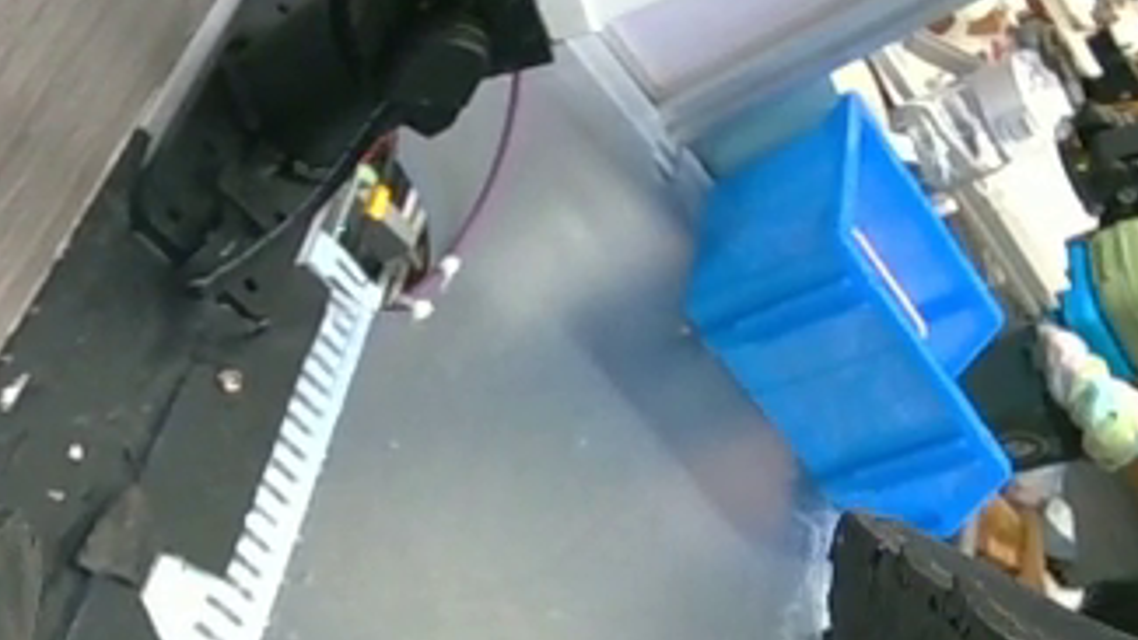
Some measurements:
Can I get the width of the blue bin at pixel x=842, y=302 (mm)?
250

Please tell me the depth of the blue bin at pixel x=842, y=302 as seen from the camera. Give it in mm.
764

